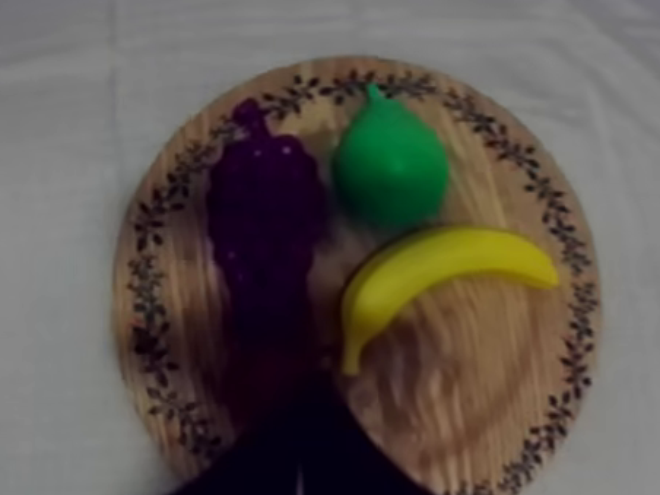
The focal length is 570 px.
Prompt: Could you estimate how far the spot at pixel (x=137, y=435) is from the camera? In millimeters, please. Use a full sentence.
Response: The distance between the lens and the spot at pixel (x=137, y=435) is 304mm.

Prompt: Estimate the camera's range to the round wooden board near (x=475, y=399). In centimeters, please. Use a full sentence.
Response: The round wooden board near (x=475, y=399) lies at roughly 32.9cm from the camera.

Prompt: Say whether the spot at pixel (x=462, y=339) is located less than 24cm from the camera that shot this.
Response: no

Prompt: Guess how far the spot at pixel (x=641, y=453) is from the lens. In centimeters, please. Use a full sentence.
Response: Along the camera's viewing axis, the spot at pixel (x=641, y=453) is 34.2cm out.

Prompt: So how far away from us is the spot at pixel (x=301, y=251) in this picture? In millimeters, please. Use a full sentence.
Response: The estimated depth of the spot at pixel (x=301, y=251) from the camera is 288mm.

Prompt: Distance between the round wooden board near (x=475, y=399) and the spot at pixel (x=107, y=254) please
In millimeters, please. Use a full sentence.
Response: As the crow flies, the round wooden board near (x=475, y=399) to the spot at pixel (x=107, y=254) is 237mm.

